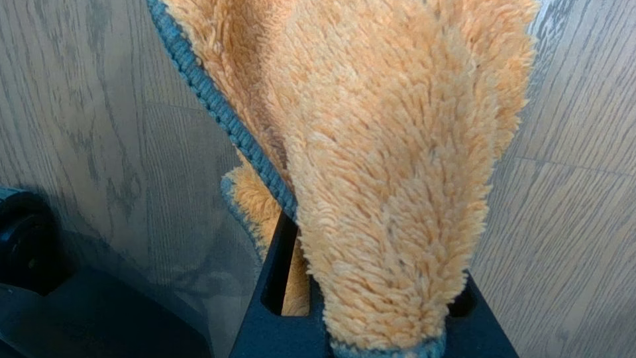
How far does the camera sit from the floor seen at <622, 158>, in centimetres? The camera is 39.3 centimetres from the floor seen at <622, 158>.
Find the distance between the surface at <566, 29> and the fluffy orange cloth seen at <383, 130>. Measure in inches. approx 14.6 inches
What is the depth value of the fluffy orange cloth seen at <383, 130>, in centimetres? The fluffy orange cloth seen at <383, 130> sits about 6.4 centimetres away.
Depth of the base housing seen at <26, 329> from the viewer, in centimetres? Roughly 33.0 centimetres from the viewpoint.
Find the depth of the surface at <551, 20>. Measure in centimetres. About 35.4 centimetres.
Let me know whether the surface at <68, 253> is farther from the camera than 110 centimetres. No
